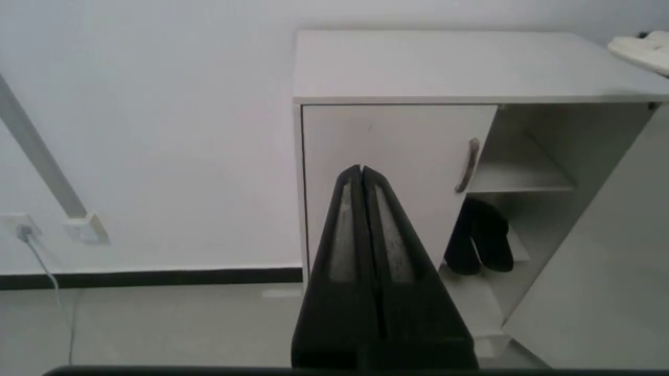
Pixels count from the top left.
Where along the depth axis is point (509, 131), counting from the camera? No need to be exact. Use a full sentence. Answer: Looking through the camera, point (509, 131) is about 69 cm away.
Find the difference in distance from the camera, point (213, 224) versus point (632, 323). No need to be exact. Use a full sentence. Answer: Point (213, 224) is more remote from the camera than point (632, 323) by 29 cm.
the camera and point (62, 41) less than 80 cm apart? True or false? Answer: true
